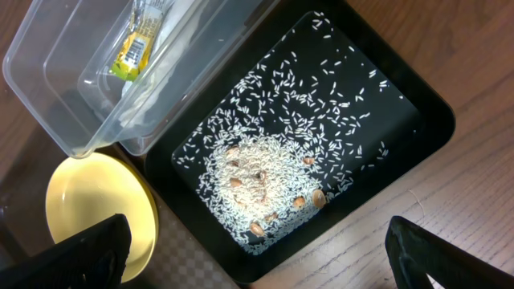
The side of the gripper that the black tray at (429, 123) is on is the right.
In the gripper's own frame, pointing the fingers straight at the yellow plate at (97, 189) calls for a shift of 22.4cm to the left and 14.1cm down.
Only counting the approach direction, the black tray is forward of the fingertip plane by 16.1cm.
